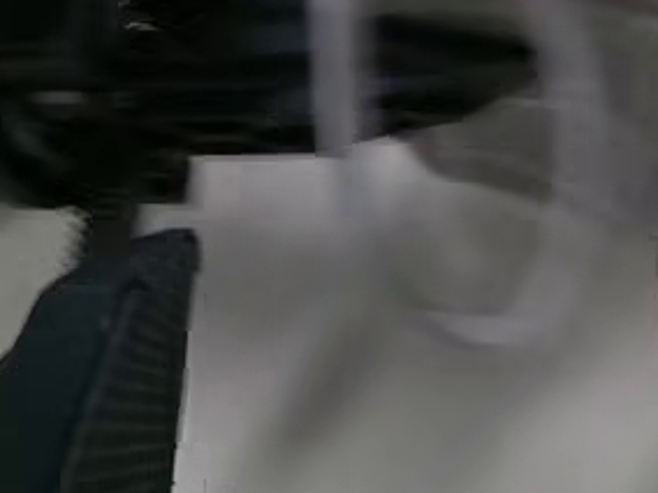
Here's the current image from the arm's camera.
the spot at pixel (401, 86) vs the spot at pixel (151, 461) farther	The spot at pixel (401, 86)
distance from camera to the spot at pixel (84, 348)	7 cm
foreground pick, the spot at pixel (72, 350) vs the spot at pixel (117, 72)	The spot at pixel (72, 350)
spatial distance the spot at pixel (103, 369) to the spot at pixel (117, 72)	9 cm
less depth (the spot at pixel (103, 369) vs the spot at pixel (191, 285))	The spot at pixel (103, 369)
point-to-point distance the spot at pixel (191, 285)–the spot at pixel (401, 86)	7 cm
